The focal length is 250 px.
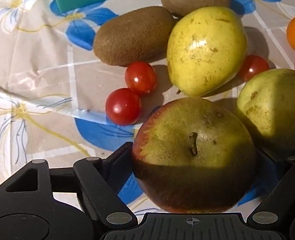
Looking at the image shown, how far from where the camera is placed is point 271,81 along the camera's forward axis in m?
0.137

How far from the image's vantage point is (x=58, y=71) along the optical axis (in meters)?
0.212

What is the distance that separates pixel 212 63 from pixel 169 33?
51 mm

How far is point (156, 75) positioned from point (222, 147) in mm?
110

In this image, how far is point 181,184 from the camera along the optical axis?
111 millimetres

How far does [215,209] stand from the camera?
0.111 metres

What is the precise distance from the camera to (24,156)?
0.182 m

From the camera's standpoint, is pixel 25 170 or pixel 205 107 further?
pixel 205 107

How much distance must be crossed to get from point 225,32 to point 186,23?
29mm

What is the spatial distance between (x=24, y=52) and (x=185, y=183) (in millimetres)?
209

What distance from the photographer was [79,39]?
0.227 metres

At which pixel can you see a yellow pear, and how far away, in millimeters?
(207, 50), 154 millimeters

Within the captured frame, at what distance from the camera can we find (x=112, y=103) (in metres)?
0.174

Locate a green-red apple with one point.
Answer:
[194, 156]

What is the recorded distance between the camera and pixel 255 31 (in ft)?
0.727

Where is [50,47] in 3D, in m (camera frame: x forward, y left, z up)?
(0.225, 0.098, 0.067)

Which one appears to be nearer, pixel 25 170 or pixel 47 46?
pixel 25 170

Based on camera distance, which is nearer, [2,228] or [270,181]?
[2,228]

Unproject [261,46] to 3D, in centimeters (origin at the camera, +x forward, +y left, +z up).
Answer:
(21.3, -10.9, 7.0)
